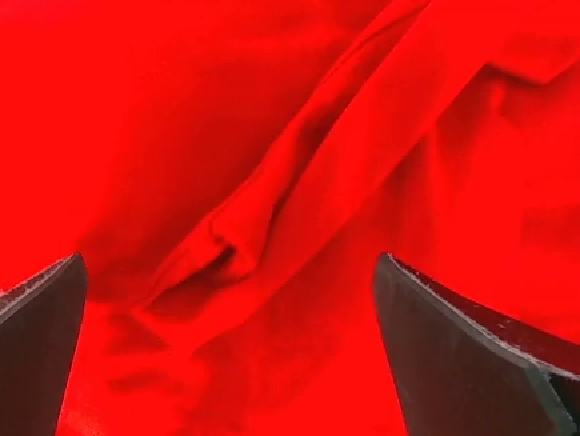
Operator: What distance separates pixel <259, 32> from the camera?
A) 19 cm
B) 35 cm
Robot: A
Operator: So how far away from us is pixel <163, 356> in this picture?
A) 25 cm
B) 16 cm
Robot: B
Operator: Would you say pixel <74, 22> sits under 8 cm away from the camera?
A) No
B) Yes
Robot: A
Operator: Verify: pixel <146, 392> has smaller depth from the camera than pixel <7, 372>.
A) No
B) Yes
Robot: A
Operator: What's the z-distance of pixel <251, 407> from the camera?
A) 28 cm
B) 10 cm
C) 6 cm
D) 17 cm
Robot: D
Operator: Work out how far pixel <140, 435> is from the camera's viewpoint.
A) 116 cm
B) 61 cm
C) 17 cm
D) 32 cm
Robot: C
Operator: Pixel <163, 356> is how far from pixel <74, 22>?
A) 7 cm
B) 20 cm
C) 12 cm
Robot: C
